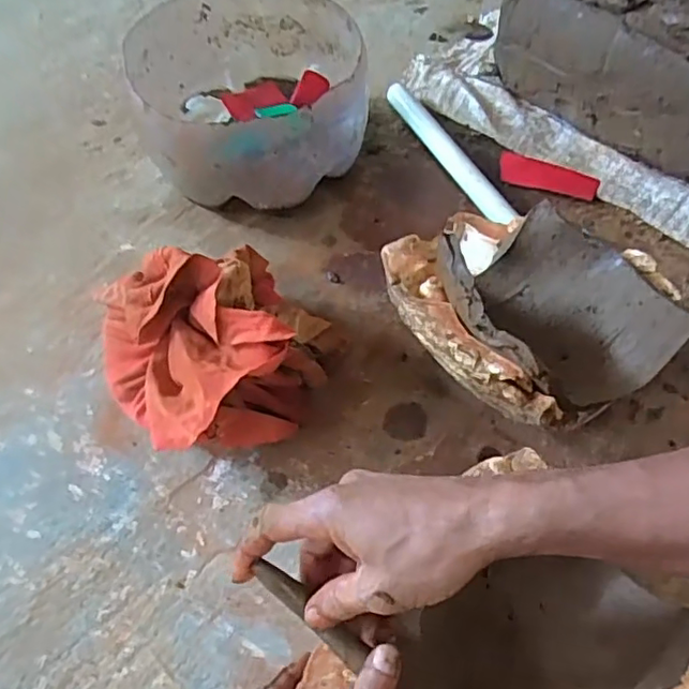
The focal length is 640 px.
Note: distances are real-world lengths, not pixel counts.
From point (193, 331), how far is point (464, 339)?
0.664 ft

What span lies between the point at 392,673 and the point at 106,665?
22.7 centimetres

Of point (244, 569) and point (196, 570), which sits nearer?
point (244, 569)

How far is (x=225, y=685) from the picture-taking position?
440 mm

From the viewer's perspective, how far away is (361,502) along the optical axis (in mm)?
341

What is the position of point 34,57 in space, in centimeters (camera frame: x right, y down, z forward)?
(-40.1, -37.1, 86.9)

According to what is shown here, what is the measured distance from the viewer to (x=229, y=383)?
0.420m

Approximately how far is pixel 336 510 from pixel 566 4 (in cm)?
59.2

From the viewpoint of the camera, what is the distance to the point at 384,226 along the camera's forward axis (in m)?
0.675

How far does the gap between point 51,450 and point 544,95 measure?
0.647 metres

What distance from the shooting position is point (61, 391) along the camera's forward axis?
577 millimetres

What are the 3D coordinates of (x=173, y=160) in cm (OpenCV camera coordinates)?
(-16.1, -17.3, 62.2)

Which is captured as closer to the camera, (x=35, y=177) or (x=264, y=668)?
(x=264, y=668)

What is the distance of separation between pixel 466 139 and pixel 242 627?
57.8cm

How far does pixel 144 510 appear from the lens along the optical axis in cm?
51.2

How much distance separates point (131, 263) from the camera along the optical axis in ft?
2.176

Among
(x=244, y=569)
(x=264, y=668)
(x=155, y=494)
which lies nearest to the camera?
(x=244, y=569)

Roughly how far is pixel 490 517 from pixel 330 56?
603 millimetres

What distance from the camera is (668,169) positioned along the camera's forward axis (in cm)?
69.0

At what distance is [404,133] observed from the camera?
0.769m

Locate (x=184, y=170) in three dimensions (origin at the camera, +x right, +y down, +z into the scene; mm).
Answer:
(-152, -165, 629)

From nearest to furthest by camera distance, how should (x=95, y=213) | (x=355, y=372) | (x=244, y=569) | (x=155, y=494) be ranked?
(x=244, y=569), (x=155, y=494), (x=355, y=372), (x=95, y=213)
